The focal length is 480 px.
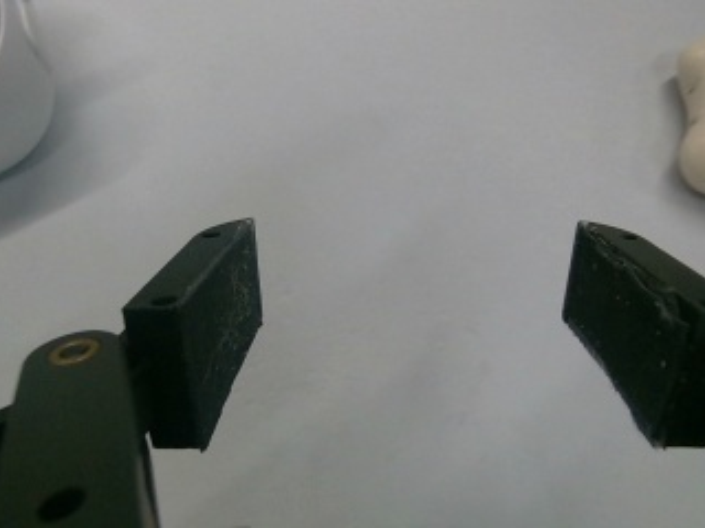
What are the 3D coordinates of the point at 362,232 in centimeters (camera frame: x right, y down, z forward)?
(0.4, -1.3, 20.0)

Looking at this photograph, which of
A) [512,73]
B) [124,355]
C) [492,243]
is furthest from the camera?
[512,73]

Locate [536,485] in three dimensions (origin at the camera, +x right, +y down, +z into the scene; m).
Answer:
(0.062, 0.075, 0.158)

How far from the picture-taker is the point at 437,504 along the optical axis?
6.10 inches

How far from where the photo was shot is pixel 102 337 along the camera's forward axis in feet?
0.25

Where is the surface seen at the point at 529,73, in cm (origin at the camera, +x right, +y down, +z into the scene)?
(9.2, -9.9, 24.3)

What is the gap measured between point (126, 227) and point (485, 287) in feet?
0.48

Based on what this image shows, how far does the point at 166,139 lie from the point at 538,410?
0.19 metres

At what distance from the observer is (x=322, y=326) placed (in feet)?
0.60

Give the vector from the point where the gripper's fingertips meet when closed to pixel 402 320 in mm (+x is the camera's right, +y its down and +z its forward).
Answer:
(7, 26, 76)

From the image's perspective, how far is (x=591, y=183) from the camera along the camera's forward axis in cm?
21.4

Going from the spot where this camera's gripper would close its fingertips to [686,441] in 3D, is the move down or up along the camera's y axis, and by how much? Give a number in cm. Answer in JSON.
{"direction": "down", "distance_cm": 3.4}

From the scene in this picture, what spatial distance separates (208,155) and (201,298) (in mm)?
150

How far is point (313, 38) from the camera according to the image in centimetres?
25.1

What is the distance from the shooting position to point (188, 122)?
0.23 m

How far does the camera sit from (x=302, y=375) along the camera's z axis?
0.17 meters

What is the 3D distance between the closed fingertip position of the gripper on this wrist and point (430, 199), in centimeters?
10.6

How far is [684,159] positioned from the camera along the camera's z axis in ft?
0.68

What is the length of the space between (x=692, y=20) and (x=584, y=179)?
5.62 inches

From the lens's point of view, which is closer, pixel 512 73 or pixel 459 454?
pixel 459 454

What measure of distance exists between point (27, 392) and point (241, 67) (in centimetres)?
21.0

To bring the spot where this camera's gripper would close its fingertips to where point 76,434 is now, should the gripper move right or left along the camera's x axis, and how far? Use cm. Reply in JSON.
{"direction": "left", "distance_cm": 4.5}

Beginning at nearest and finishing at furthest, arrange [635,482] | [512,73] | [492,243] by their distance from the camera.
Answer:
[635,482], [492,243], [512,73]

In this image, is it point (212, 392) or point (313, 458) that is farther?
point (313, 458)

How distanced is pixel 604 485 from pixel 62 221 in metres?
0.23

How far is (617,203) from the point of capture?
0.685ft

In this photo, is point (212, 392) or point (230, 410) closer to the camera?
point (212, 392)
